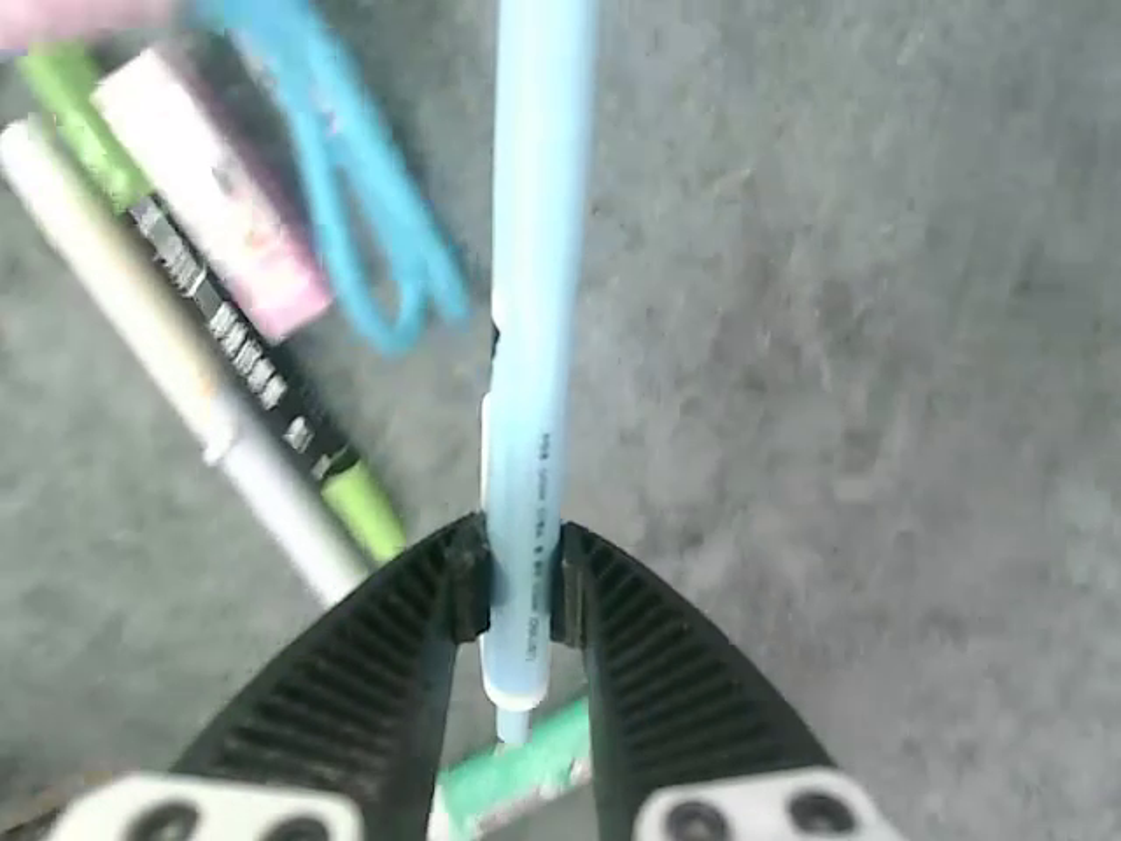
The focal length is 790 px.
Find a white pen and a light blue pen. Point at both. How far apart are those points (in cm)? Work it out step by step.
White pen: pixel (126, 288), depth ≈ 18.5 cm
Light blue pen: pixel (547, 35), depth ≈ 9.3 cm
Offset in the image plane ≈ 10.2 cm
Depth offset = 18.5 - 9.3 = 9.2 cm
Total distance = sqrt(offset in the image plane^2 + depth offset^2) = sqrt(10.2^2 + 9.2^2) = 13.7 cm
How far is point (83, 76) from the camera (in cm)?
17.1
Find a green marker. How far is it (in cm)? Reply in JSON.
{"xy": [60, 74], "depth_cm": 16.8}
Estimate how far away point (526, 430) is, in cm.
11.7
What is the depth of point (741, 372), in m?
0.206
